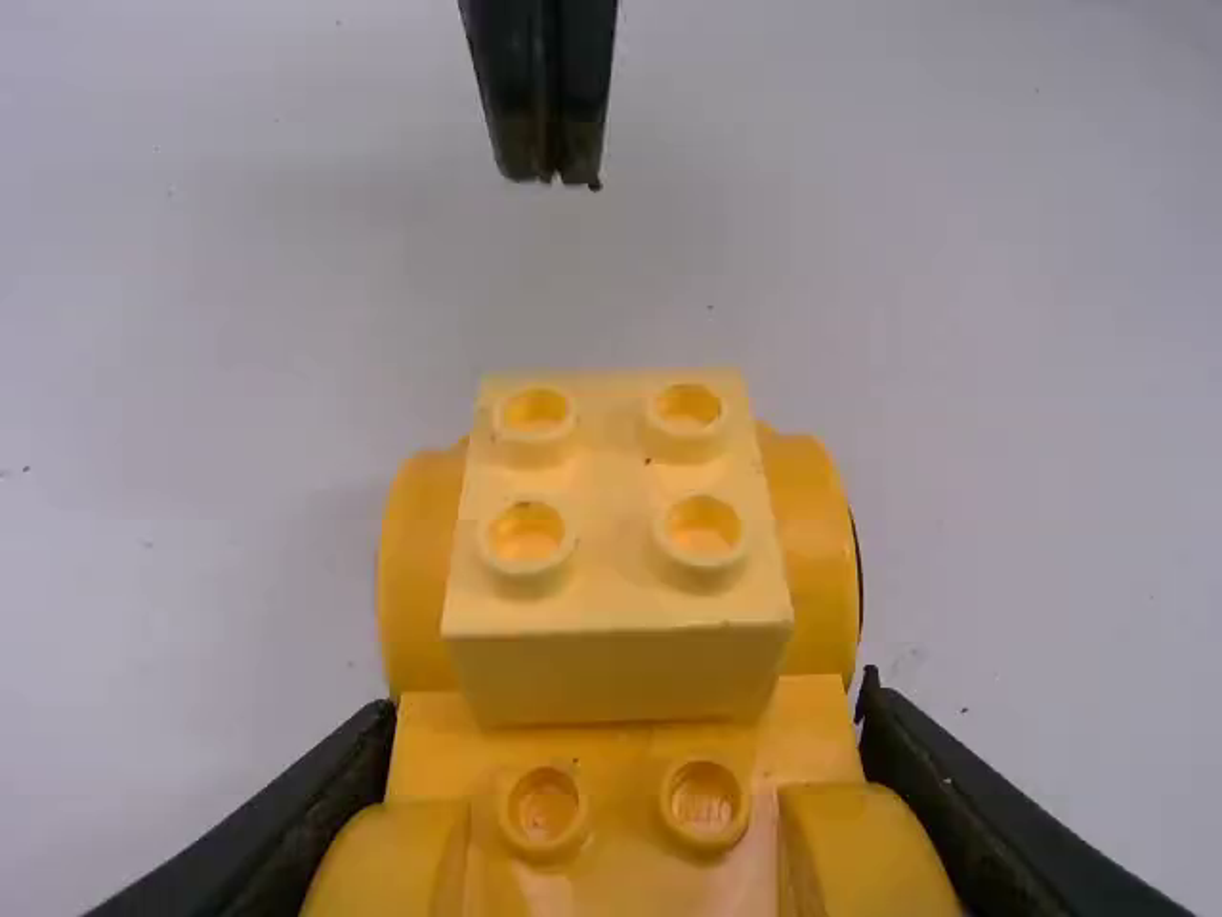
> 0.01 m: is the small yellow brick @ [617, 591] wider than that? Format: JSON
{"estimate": true}
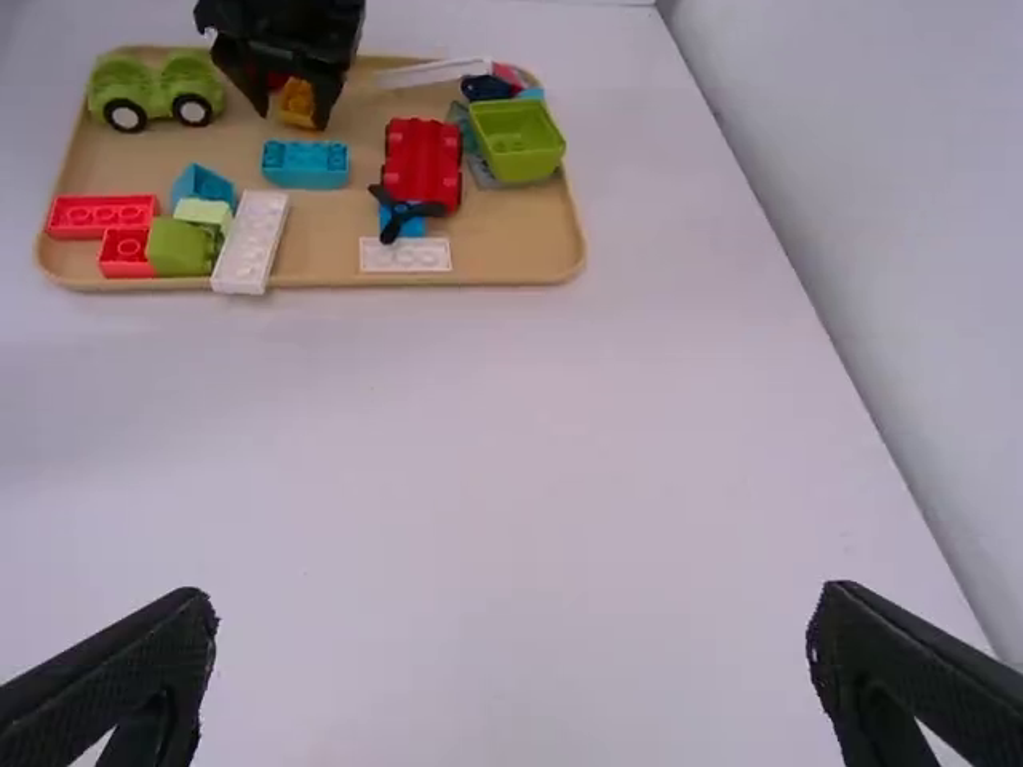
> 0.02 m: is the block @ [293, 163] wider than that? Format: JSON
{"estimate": true}
